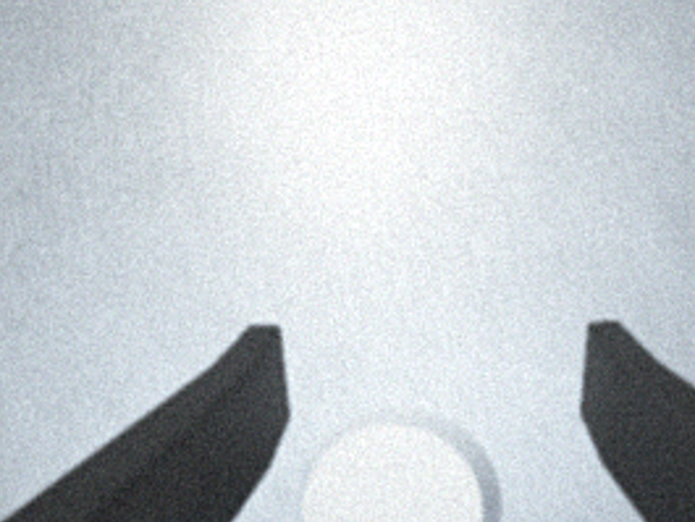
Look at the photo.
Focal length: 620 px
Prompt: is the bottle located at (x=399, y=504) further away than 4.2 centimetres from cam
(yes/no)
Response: yes

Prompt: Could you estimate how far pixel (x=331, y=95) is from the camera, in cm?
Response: 29.3 centimetres

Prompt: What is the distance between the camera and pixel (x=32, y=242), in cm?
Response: 28.1 centimetres

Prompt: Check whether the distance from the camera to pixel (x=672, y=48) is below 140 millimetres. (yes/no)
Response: no

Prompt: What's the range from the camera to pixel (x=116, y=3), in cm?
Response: 33.6 centimetres

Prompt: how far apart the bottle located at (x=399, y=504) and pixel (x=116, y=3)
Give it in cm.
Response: 34.0 centimetres

